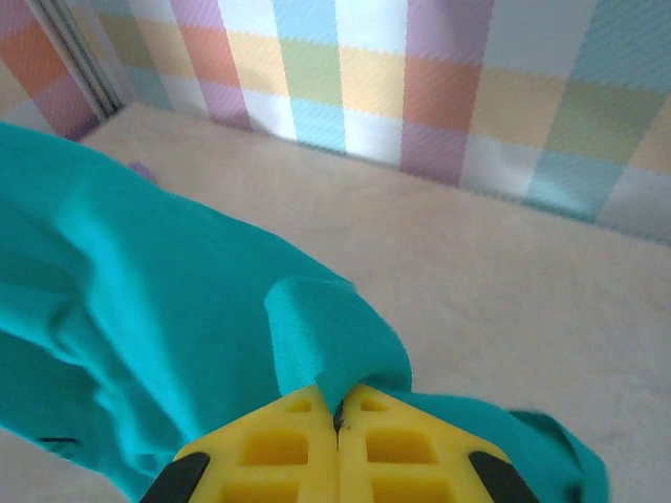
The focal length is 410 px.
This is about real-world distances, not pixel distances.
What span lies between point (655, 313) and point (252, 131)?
604 millimetres

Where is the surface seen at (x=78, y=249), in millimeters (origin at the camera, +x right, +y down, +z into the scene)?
(-120, -1, 194)

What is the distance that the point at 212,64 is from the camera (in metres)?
0.63

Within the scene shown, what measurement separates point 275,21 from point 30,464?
1.834ft

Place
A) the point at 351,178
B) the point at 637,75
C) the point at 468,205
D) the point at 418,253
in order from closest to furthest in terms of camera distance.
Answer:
the point at 637,75, the point at 418,253, the point at 468,205, the point at 351,178

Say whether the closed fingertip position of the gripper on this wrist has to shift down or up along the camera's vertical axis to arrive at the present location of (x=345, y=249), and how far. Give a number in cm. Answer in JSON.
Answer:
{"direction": "up", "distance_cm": 3.9}

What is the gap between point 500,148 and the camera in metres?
0.51

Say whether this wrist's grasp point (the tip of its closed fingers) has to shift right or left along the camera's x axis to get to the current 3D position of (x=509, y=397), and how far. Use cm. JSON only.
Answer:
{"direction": "right", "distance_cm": 16.8}

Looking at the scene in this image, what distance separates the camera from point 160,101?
751mm

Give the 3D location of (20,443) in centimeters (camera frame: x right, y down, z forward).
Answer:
(-30.8, 18.9, 40.5)

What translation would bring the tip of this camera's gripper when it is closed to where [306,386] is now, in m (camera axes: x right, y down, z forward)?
(-0.007, -0.007, -0.006)

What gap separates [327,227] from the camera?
542 mm

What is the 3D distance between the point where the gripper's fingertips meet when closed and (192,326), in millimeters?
75

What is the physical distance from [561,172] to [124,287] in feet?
1.65

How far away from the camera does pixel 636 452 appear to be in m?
0.35

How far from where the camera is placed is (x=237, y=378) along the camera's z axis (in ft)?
0.46

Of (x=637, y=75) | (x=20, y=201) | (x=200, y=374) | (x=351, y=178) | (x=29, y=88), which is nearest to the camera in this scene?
(x=200, y=374)

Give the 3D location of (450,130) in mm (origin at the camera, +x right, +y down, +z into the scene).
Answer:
(152, -156, 521)

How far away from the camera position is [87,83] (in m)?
0.77

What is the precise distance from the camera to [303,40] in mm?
523

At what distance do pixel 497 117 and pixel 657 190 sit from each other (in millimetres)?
193

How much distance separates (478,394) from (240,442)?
376 millimetres

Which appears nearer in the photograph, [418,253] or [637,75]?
[637,75]

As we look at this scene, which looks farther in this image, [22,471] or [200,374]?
[22,471]

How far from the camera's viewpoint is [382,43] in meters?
0.48

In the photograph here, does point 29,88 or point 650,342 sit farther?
point 29,88

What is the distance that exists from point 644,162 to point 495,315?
0.760 ft
